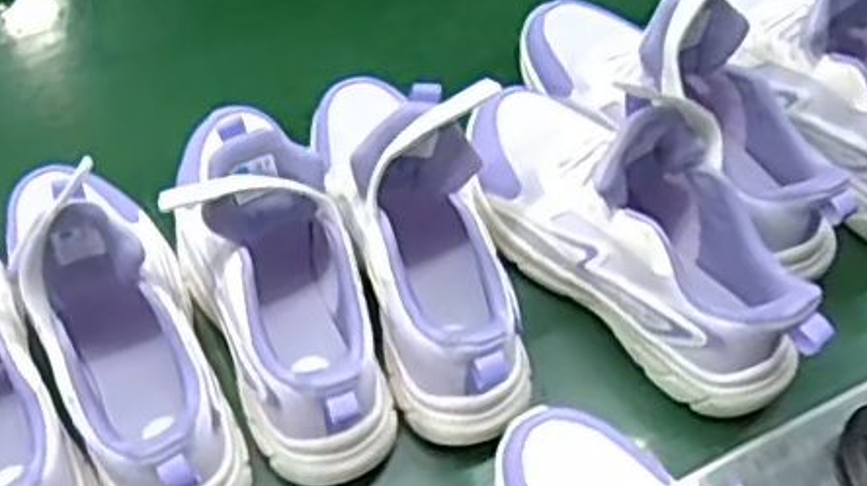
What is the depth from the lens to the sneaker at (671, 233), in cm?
66.9
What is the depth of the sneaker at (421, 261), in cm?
66.3
